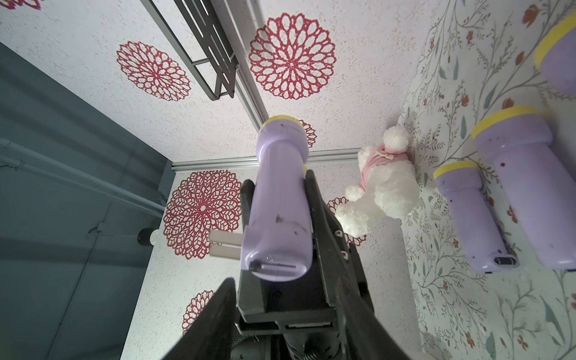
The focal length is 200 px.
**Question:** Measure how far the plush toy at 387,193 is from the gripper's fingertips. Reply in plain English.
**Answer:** approx 32.6 centimetres

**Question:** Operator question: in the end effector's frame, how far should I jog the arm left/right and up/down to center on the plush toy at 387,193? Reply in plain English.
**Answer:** Shift 18.1 centimetres to the right and 9.9 centimetres down.

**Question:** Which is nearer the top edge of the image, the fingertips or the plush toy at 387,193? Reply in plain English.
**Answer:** The plush toy at 387,193 is closer to the top edge than the fingertips.

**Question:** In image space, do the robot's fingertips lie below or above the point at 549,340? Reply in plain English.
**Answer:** The robot's fingertips appear above the point at 549,340 in the camera image.

